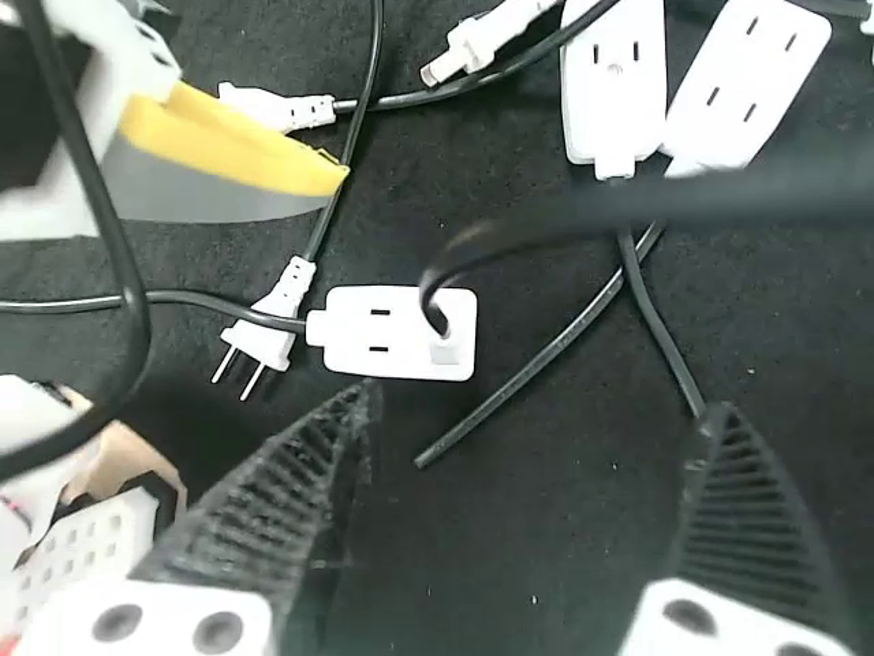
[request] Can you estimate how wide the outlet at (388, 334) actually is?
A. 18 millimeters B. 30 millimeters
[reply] B
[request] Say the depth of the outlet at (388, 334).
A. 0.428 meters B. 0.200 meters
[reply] B
